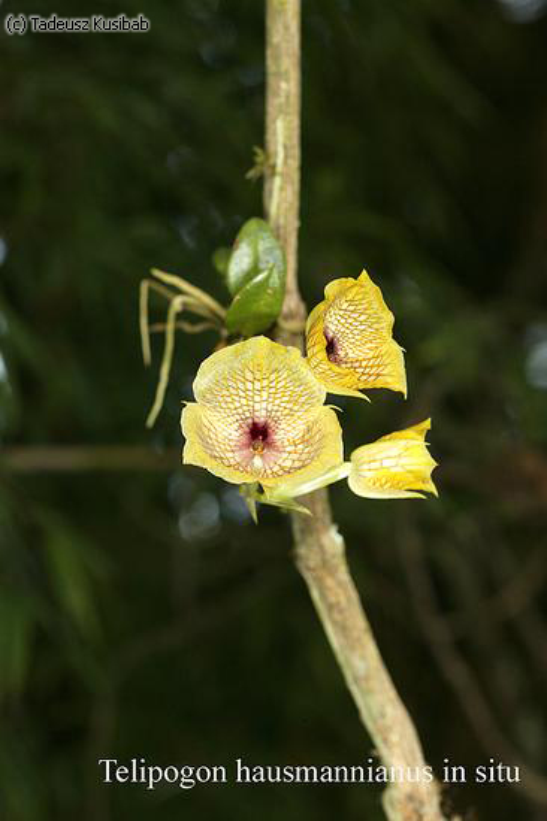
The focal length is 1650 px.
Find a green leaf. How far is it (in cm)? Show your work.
Pixel: (254, 256)
Edge pixels: (233, 296), (268, 224)
Apparent size = sqrt((268 - 233)^2 + (296 - 224)^2) = 80 px
Physical size ≈ 1.4 cm
Depth = focal length * physical size / apparent size = 1650 * 1.4 / 80 = 28.9 cm
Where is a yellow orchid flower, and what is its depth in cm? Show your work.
Pixel: (260, 417)
Edge pixels: (195, 388), (341, 451)
Apparent size = sqrt((341 - 195)^2 + (451 - 388)^2) = 159 px
Physical size ≈ 2.6 cm
Depth = focal length * physical size / apparent size = 1650 * 2.6 / 159 = 27.0 cm
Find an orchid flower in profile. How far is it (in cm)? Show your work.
Pixel: (375, 469)
Edge pixels: (266, 496), (431, 457)
Apparent size = sqrt((431 - 266)^2 + (496 - 457)^2) = 170 px
Physical size ≈ 2.9 cm
Depth = focal length * physical size / apparent size = 1650 * 2.9 / 170 = 28.1 cm
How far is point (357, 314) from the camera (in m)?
0.281
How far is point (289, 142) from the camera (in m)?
0.298
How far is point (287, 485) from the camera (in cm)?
27.1
